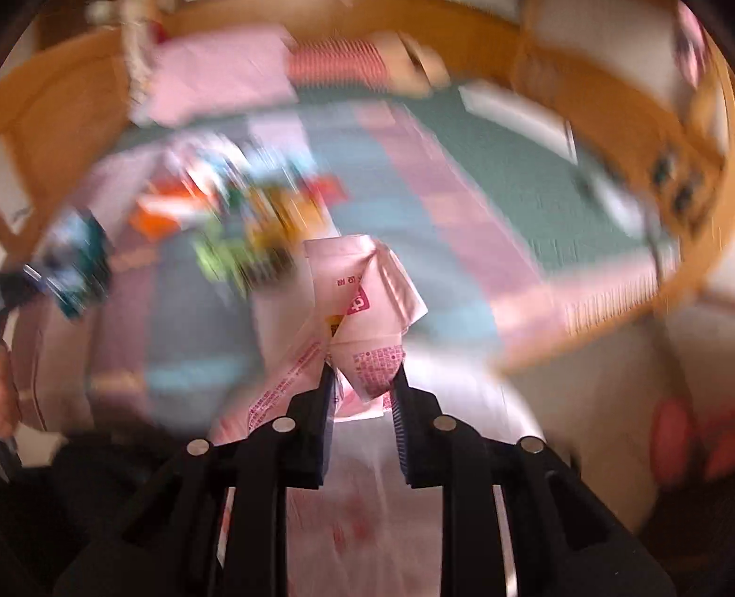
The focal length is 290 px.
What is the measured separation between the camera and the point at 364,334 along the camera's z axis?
108mm

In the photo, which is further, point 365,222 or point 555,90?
point 555,90

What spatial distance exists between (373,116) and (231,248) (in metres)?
0.52

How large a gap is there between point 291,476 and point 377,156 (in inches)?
21.87

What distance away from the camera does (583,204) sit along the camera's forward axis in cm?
55.3

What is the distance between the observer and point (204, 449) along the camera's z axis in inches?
2.48

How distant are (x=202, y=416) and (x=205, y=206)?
12.57 inches

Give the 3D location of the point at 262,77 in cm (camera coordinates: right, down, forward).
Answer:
(-32.9, -69.7, 67.2)

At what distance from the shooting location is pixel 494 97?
0.93m

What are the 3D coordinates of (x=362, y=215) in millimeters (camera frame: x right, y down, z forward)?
(-8, -122, 417)

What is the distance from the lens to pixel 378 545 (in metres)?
0.21

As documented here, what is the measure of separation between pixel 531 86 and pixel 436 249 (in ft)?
5.24

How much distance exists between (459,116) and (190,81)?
0.85 metres

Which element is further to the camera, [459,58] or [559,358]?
[459,58]

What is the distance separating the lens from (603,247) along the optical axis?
47.3cm

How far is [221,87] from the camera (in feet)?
2.05

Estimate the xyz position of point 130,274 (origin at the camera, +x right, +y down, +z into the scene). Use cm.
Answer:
(-35.1, -3.6, 32.3)

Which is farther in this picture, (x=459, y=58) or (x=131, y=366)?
(x=459, y=58)

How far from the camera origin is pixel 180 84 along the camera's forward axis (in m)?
0.57

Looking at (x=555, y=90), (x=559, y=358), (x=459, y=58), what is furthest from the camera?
(x=459, y=58)

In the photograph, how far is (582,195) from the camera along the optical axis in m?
0.58

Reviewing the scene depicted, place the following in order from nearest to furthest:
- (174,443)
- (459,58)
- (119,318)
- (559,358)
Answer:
1. (174,443)
2. (119,318)
3. (559,358)
4. (459,58)

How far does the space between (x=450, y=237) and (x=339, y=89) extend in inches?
26.92
